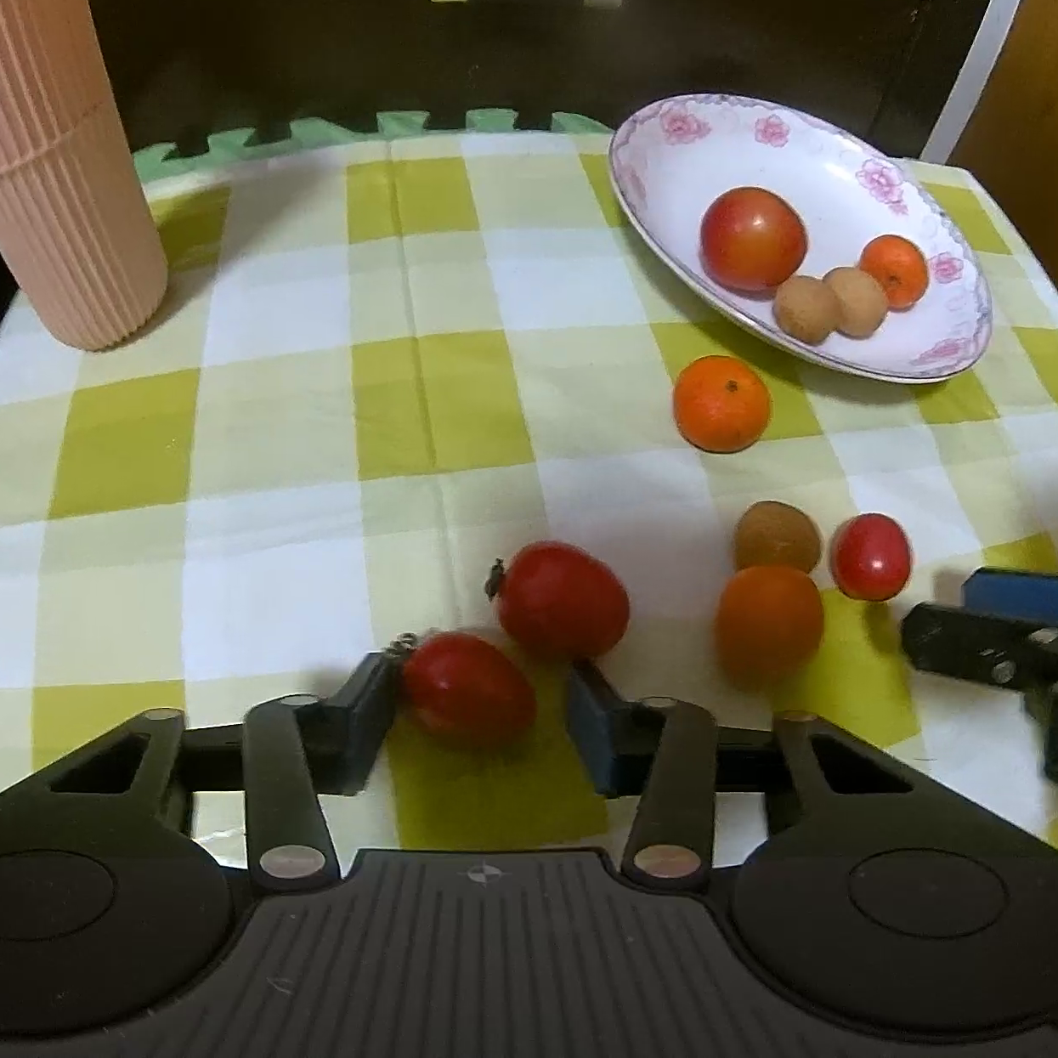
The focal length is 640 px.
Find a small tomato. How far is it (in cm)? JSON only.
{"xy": [469, 688], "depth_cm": 14.2}
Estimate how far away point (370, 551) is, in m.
0.19
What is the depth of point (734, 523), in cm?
19.7
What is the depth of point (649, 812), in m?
0.07
